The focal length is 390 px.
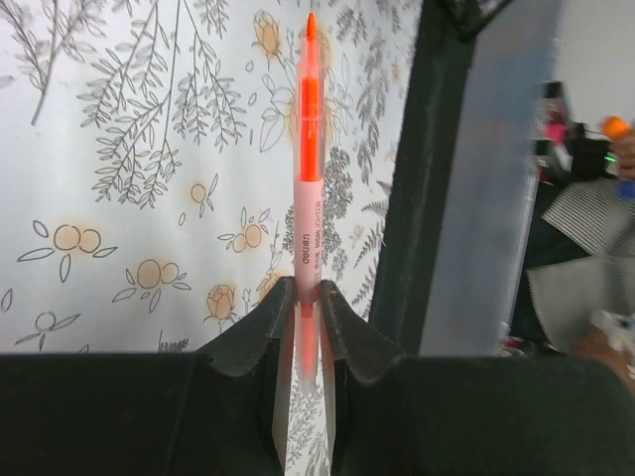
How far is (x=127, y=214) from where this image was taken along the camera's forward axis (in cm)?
15.8

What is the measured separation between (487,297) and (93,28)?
0.616 m

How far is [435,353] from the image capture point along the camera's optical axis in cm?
46.1

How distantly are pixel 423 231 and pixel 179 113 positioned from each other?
10.78 inches

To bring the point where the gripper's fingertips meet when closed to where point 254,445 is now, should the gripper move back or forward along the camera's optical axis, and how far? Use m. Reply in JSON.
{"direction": "back", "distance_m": 0.088}

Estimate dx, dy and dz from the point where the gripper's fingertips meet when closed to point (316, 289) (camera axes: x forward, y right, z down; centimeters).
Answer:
(-0.7, 0.4, -0.1)

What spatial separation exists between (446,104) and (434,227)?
12.3cm

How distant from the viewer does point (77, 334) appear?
0.491ft

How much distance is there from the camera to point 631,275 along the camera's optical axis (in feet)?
2.296

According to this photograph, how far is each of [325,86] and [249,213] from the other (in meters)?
0.097

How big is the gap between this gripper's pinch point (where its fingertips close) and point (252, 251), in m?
0.072

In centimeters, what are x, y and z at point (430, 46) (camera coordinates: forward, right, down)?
(33.9, 10.6, -17.1)

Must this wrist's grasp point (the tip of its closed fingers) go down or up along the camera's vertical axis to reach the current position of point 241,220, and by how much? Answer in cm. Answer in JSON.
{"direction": "up", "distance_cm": 2.9}

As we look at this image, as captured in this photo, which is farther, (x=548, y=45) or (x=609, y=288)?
(x=609, y=288)

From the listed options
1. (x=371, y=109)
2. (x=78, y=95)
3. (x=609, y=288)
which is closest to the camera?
(x=78, y=95)

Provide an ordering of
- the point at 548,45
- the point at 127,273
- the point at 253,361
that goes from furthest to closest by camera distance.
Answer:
the point at 548,45 → the point at 127,273 → the point at 253,361

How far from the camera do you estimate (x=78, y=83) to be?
0.138 metres

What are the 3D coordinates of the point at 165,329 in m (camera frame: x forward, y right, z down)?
(0.179, -0.067, 0.041)

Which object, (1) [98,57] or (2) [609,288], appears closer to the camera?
(1) [98,57]

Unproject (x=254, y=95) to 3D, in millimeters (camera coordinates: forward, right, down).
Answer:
(199, -28, -75)

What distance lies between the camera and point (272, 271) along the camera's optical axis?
22.8 cm

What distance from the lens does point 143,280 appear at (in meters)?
0.167

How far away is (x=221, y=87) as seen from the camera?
18.3 centimetres

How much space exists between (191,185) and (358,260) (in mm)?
155

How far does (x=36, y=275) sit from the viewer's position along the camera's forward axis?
0.136m

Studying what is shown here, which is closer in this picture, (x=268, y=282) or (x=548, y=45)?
(x=268, y=282)

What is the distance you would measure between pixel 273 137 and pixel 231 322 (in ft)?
0.339
